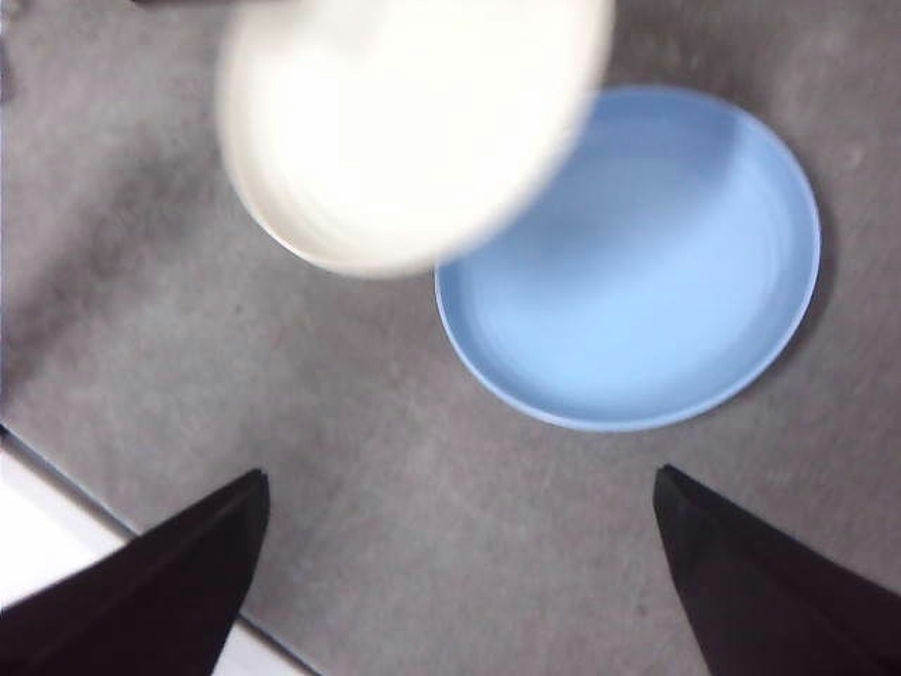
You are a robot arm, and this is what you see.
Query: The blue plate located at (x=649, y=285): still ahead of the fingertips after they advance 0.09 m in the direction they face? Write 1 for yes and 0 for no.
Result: 1
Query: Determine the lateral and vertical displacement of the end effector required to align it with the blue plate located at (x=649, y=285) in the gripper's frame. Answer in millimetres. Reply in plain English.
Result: To center the blue plate located at (x=649, y=285) on the tool axis, the gripper moves 102 mm right and 28 mm down.
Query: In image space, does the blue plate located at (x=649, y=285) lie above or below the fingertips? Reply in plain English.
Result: The blue plate located at (x=649, y=285) appears above the fingertips in the image.
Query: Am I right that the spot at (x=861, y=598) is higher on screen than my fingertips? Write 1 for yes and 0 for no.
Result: 0.
